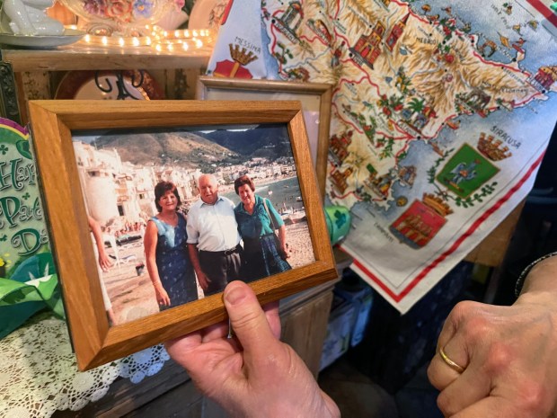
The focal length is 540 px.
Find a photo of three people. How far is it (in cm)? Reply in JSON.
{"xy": [192, 225], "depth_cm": 42.2}
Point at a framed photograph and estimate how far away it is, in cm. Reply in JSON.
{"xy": [161, 216], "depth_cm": 40.7}
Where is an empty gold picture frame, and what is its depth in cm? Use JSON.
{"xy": [282, 92], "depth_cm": 62.3}
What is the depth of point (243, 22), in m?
0.587
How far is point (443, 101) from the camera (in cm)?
60.2
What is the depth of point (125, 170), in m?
0.394
